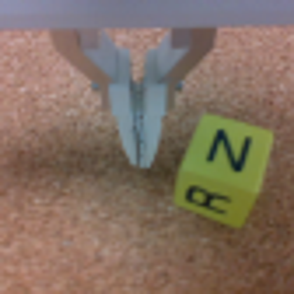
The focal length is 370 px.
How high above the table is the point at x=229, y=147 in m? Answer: It's 0.035 metres up.
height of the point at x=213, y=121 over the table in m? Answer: It's 0.034 metres up.
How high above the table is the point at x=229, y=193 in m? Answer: Its height is 0.028 metres.
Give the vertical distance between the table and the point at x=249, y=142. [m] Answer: It's 0.035 metres up.
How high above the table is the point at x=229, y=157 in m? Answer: It's 0.034 metres up.
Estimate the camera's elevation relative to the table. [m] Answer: It's 0.164 metres up.
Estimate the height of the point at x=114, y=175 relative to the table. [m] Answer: It's 0.000 metres up.
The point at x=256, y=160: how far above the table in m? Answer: Its height is 0.034 metres.
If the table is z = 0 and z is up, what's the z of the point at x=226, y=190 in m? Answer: Its height is 0.030 metres.
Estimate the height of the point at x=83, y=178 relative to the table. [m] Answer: Its height is 0.000 metres.
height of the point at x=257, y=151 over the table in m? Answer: It's 0.034 metres up.
